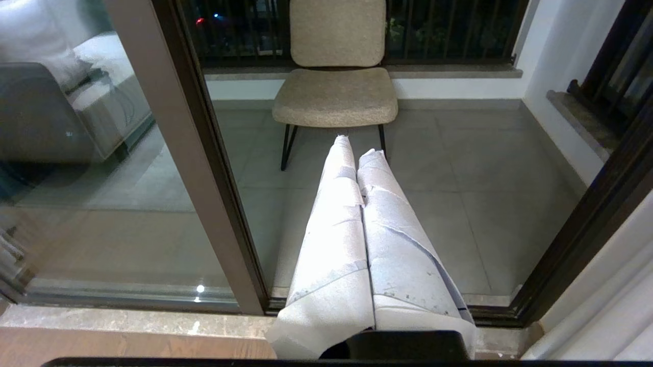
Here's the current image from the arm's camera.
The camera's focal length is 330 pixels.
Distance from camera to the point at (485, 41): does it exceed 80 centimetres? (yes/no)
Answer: yes
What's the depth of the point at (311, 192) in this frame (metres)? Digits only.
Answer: 1.672
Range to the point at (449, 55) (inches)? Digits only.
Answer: 80.4
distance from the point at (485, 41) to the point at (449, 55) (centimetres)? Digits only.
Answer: 21.5
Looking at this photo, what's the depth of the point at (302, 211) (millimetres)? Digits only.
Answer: 1606
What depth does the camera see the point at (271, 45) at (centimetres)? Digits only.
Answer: 206.5
